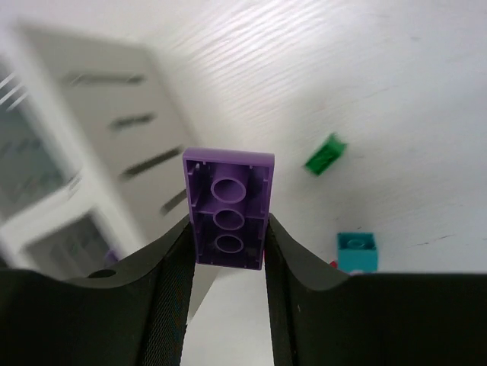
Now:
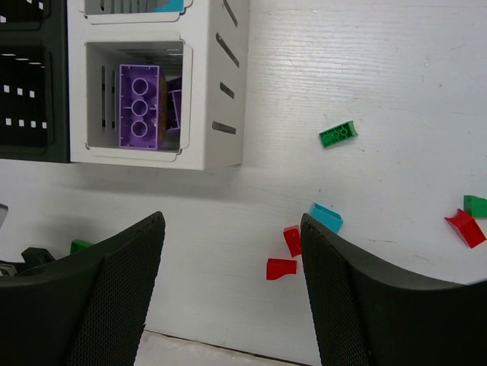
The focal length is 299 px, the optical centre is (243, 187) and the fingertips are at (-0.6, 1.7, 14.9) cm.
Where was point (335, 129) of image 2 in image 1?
[317, 153]
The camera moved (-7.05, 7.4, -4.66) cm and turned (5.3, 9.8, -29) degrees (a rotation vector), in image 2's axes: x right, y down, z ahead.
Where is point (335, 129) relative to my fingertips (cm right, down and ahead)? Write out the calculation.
In image 1: (317, 153)
Lens distortion: small
Without the rotation = (317, 153) rotated by (-5.3, -9.8, 29) degrees = (267, 207)
Disparity in y = 207 - 129 = 78 px
Pixels from centre = 207 - 187 = 20 px
Depth = (focal length * move down - pixels from centre * move ahead) / disparity = (299 * 7.4 - 20 * (-4.66)) / 78 = (2212.6 - (-93.2)) / 78 = 2305.8 / 78 = 29.6 cm
Right of the camera = (x - centre x) * depth / focal length = (335 - 243) * 29.6 / 299 = 9.1 cm
Down from the camera = (y - centre y) * depth / focal length = (129 - 187) * 29.6 / 299 = -5.7 cm
Offset = (right, down, depth) - fingertips = (9.1, -5.7, 29.6) - (-0.6, 1.7, 14.9) = (9.7, -7.4, 14.7) cm
Between the fingers? no
